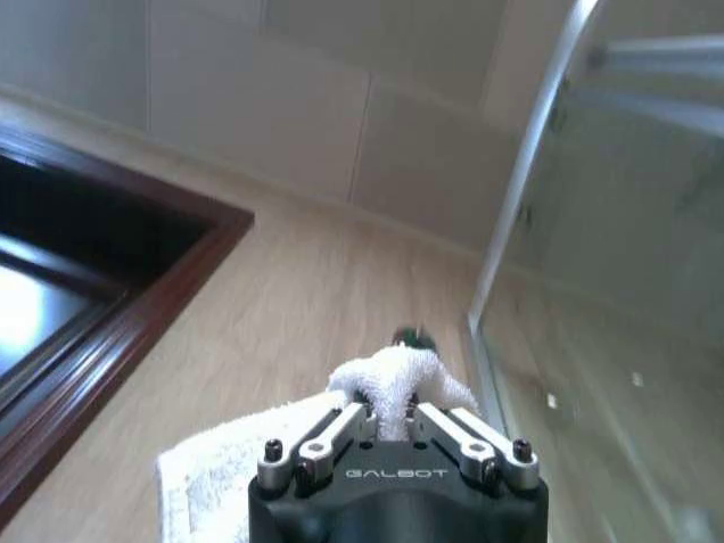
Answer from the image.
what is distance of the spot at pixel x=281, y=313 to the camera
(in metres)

0.691 metres

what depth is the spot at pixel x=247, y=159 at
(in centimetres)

111.5 centimetres

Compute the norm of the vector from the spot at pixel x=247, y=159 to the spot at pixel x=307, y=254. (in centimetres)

39.0 centimetres

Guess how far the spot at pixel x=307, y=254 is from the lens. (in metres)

0.876 metres

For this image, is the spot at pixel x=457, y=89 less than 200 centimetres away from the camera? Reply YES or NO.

YES

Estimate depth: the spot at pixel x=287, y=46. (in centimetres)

101.2 centimetres

